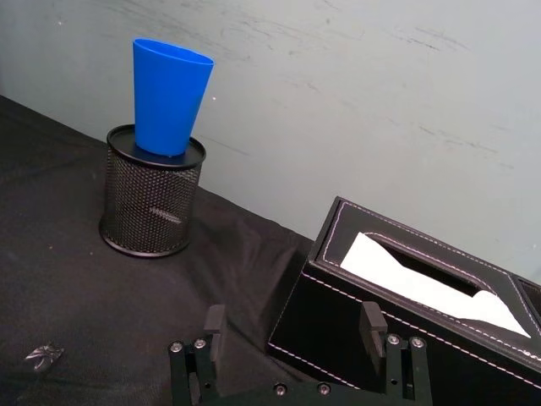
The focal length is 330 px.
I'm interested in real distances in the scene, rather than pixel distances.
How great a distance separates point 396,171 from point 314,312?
0.497m

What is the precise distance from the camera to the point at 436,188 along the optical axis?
0.647m

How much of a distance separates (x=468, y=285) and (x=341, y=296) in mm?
122

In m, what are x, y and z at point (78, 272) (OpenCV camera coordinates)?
(-0.157, 0.057, 0.271)

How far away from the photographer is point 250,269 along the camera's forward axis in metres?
0.341

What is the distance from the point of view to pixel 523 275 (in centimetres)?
65.9

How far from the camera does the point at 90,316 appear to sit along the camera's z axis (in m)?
0.242

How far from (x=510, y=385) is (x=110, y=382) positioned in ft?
0.825

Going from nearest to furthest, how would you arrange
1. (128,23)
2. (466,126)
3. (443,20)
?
(443,20) → (466,126) → (128,23)

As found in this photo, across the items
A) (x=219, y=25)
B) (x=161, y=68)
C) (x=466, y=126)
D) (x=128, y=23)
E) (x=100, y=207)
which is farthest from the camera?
(x=128, y=23)

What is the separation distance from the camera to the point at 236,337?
267mm

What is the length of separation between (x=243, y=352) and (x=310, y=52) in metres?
0.547

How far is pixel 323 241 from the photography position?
0.812 ft

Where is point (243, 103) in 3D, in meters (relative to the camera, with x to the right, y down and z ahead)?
(-0.056, -0.209, 0.696)

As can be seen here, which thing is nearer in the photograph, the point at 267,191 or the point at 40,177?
the point at 40,177

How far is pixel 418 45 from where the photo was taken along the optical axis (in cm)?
56.5

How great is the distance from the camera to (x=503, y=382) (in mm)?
207

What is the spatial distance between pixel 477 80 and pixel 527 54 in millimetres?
73

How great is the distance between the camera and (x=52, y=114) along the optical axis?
0.865 meters

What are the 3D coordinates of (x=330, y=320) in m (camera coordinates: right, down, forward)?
(0.042, 0.082, 0.231)

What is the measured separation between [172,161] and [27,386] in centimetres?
17.4

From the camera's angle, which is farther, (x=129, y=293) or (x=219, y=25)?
(x=219, y=25)

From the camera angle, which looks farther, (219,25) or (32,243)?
(219,25)
